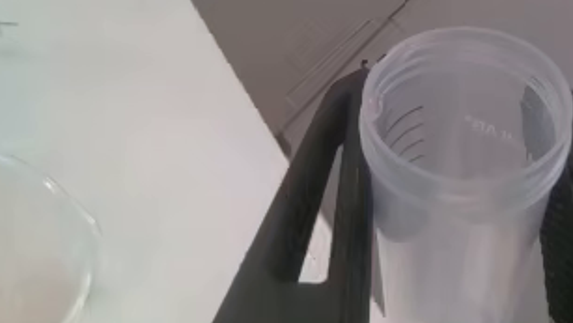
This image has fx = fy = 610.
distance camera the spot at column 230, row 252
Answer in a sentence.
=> Its depth is about 37 cm.
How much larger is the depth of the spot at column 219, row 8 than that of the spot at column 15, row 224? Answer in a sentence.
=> The spot at column 219, row 8 is farther by 106 cm.
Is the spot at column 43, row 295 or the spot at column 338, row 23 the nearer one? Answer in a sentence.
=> The closer one is the spot at column 43, row 295.
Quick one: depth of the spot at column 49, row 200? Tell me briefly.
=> Looks like 33 cm.
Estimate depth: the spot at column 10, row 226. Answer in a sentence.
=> Its depth is about 32 cm.
